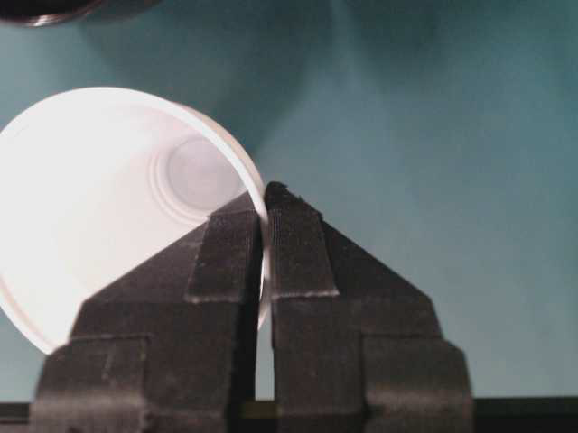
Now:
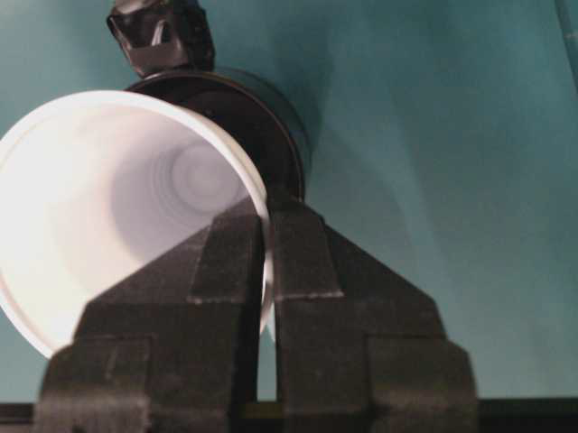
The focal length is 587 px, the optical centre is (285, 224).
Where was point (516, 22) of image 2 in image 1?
out of view
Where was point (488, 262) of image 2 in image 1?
[463, 48]
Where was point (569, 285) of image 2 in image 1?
[561, 75]
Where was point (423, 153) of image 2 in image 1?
out of view
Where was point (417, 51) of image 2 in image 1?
out of view
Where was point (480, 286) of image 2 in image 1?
[454, 79]
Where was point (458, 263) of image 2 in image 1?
[427, 50]
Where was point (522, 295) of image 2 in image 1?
[505, 90]
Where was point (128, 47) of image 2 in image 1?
out of view
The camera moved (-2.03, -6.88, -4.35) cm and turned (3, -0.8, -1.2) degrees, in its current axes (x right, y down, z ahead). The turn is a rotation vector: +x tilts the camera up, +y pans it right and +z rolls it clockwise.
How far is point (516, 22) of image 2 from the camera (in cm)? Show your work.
In image 1: out of view, so can't triangulate
Depth ~ 22.9 cm
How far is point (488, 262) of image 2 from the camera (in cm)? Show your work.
In image 1: (463, 48)
Lens distortion: small
Without the rotation = (463, 48) rotated by (-3, 0.8, 1.2) degrees = (473, 84)
Shift in y = 84 - 262 = -178 px
Pixels from centre = 84 - 224 = -140 px
Depth = (focal length * move down - pixels from centre * move ahead) / shift = (587 * (-6.88) - (-140) * (-4.35)) / (-178) = (-4038.56 - 609) / (-178) = -4647.56 / (-178) = 26.1 cm
